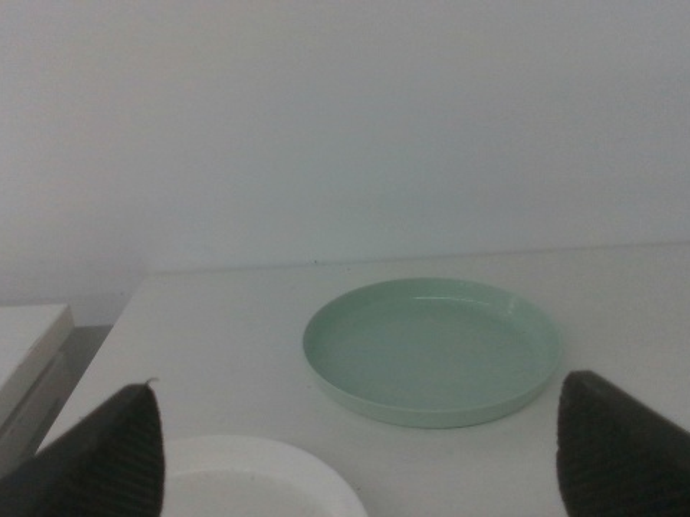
What's the depth to the mint green bowl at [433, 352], in cm? -> Looks like 48.7 cm.
Say whether the arm needs to shift left or right to align with the mint green bowl. -> Easy: right.
